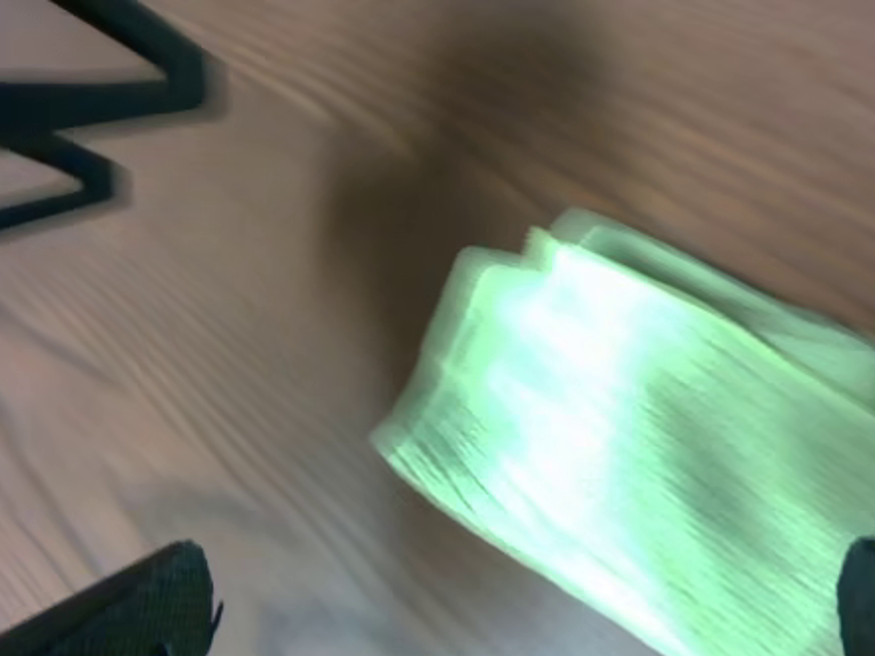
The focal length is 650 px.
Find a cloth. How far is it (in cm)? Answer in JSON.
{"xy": [646, 421], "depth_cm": 21.3}
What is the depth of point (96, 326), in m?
0.36
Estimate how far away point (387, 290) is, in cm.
30.8
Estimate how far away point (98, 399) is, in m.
0.34
